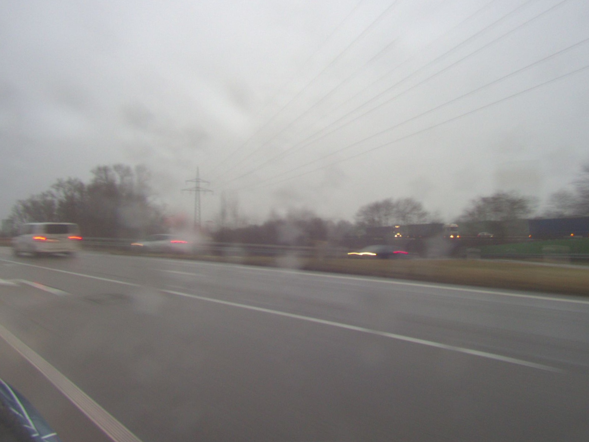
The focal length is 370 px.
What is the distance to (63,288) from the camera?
9859 mm

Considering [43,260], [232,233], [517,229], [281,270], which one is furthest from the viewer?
[232,233]

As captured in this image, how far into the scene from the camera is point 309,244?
38644 millimetres

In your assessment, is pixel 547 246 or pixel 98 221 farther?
pixel 98 221

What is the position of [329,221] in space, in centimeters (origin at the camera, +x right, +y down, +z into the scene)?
(373, -1, 3893)

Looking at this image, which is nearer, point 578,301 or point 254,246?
point 578,301

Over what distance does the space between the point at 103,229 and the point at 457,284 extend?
49408 mm

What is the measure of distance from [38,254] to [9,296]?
12.2m

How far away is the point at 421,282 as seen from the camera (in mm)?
9546

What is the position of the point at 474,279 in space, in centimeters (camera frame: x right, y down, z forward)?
(450, 143, 905)

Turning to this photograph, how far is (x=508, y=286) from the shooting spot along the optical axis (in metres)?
8.17

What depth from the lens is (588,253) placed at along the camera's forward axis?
25886mm

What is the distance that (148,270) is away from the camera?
548 inches

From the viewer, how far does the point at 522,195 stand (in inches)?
340

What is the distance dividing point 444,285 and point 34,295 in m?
9.80

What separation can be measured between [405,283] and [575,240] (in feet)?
83.7

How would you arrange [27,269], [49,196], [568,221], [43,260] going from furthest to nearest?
1. [49,196]
2. [568,221]
3. [43,260]
4. [27,269]

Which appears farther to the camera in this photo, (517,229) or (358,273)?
(358,273)

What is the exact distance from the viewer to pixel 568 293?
734 cm

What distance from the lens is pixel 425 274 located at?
34.7 feet

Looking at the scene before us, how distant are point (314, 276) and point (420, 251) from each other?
64.6 meters

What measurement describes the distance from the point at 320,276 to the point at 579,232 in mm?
68649

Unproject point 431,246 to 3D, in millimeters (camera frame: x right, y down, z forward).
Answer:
(29185, 5197, 77067)
